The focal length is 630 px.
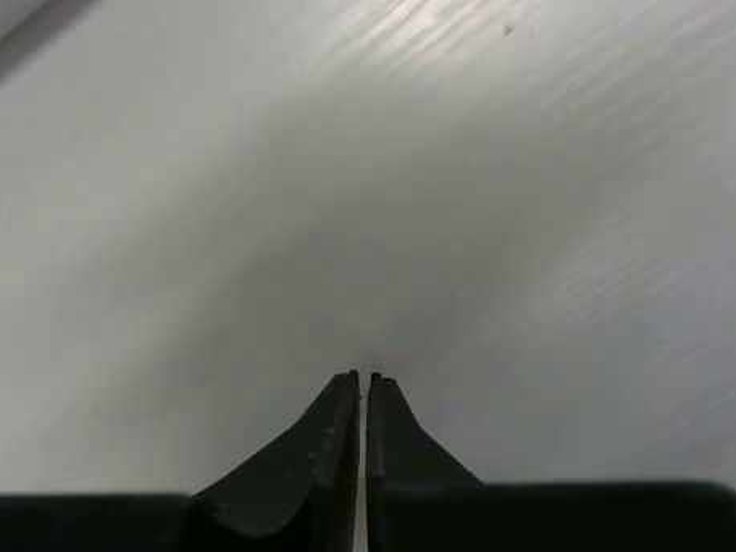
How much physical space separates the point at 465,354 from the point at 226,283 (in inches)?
2.33

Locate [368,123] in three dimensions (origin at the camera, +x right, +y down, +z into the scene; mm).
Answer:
(0, -33, 139)

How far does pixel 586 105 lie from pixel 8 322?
142mm

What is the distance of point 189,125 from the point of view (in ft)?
0.46

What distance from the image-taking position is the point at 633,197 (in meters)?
0.14

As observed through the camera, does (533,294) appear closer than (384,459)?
No

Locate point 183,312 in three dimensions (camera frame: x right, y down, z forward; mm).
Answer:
(-44, 9, 151)

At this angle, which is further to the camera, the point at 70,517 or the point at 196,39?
the point at 196,39

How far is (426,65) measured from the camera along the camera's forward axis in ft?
0.45

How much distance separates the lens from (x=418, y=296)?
0.488 ft

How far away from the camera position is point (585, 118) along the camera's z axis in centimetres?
13.8

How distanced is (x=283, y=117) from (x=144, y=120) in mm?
30

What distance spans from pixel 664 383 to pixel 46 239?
15.1 centimetres

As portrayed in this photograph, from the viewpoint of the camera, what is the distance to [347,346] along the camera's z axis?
152 millimetres

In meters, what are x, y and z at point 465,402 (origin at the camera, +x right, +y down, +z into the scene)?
(0.024, 0.031, 0.155)

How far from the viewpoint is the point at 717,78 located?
13.5 centimetres

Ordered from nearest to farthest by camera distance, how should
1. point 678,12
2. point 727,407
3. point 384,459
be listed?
point 384,459, point 678,12, point 727,407

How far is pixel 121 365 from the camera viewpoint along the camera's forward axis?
0.15 meters

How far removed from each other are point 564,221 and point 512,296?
0.068 ft

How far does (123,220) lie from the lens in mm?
146

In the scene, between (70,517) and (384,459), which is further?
(384,459)

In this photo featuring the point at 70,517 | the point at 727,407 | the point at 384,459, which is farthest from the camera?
the point at 727,407
